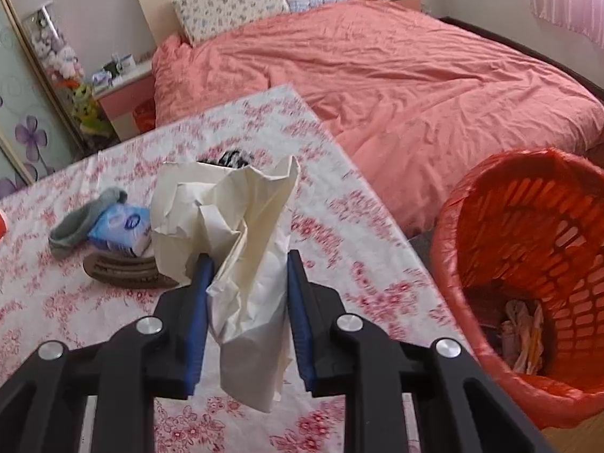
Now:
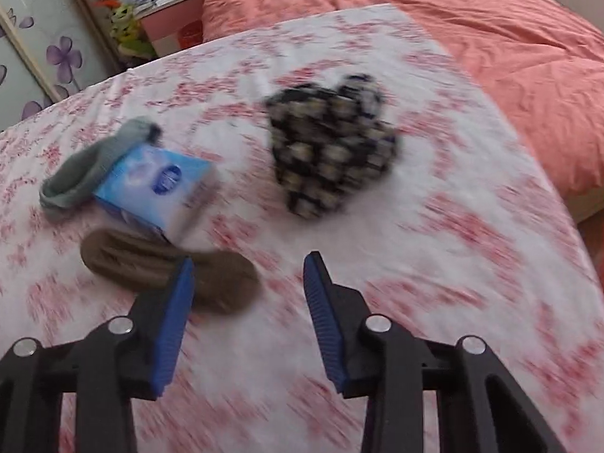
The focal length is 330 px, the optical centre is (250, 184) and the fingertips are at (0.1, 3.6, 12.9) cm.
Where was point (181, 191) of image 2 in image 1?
[141, 227]
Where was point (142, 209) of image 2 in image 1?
[119, 239]
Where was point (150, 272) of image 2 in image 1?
[126, 271]
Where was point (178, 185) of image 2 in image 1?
[139, 223]
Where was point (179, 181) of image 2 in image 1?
[139, 221]
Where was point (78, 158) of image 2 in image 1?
[74, 214]
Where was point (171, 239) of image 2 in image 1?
[137, 254]
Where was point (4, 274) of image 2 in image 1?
[22, 296]
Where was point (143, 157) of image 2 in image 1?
[117, 211]
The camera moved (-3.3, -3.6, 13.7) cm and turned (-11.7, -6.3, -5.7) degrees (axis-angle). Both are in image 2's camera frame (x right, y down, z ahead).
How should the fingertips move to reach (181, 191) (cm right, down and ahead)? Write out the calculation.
Same point in image 1: (141, 227)
Lens distortion: small
With the camera's turn undone = (141, 227) rotated by (11.7, 6.3, 5.7) degrees = (180, 150)
Disparity in y = 150 - 191 = -41 px
Pixels from centre = 150 - 184 = -34 px
Depth = (focal length × move down - pixels from centre × move ahead) / disparity = (330 × (-3.6) - (-34) × 13.7) / (-41) = (-1188 - (-465.8)) / (-41) = -722.2 / (-41) = 17.6 cm
Right of the camera = (x - centre x) × depth / focal length = (181 - 250) × 17.6 / 330 = -3.7 cm
Down from the camera = (y - centre y) × depth / focal length = (191 - 184) × 17.6 / 330 = 0.4 cm
From the fingertips = (right, down, depth) - fingertips = (-3.7, 0.4, 17.6) - (0.1, 3.6, 12.9) = (-3.8, -3.2, 4.7) cm
Is that point where the fingertips would close? no
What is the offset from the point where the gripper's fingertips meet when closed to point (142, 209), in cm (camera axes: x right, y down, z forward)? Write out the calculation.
Same point in image 1: (119, 239)
Lens distortion: small
With the camera's turn undone = (119, 239) rotated by (11.7, 6.3, 5.7) degrees = (159, 160)
Disparity in y = 160 - 209 = -49 px
Pixels from centre = 160 - 184 = -24 px
Depth = (focal length × move down - pixels from centre × move ahead) / disparity = (330 × (-3.6) - (-24) × 13.7) / (-49) = (-1188 - (-328.8)) / (-49) = -859.2 / (-49) = 17.5 cm
Right of the camera ≈ -6.0 cm
Down from the camera ≈ 1.4 cm
From the fingertips = (right, down, depth) - fingertips = (-6.0, 1.4, 17.5) - (0.1, 3.6, 12.9) = (-6.1, -2.2, 4.6) cm
Is that point where the fingertips would close? no
